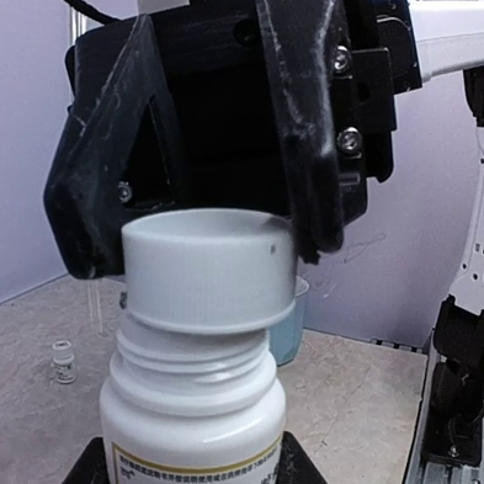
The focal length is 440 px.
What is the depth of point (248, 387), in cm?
6.4
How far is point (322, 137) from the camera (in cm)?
5.5
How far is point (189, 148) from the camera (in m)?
0.131
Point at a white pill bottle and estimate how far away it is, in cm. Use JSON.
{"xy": [192, 394], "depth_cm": 6.2}
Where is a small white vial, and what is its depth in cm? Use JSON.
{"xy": [64, 372], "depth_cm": 53.1}
